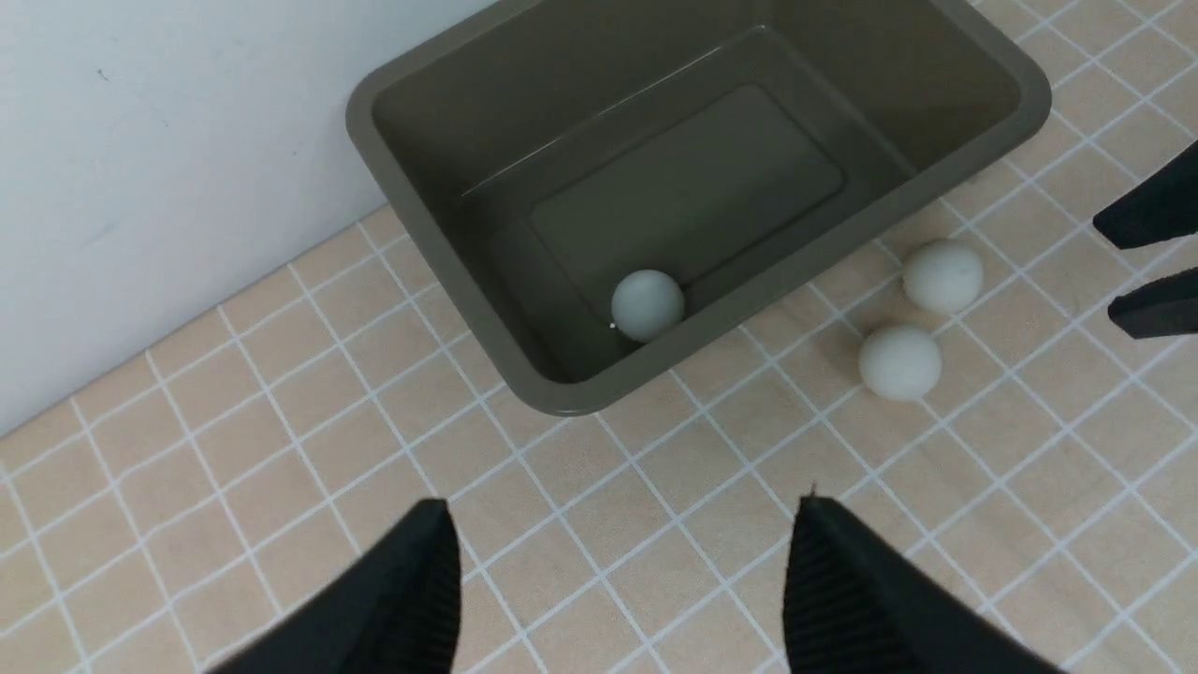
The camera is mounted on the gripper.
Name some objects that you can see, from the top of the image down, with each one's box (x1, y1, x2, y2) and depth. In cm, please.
- dark gray plastic bin: [347, 0, 1051, 415]; 54.0 cm
- white ball: [902, 240, 983, 315]; 44.1 cm
- white ball: [611, 270, 684, 343]; 45.5 cm
- white ball: [858, 325, 942, 402]; 42.5 cm

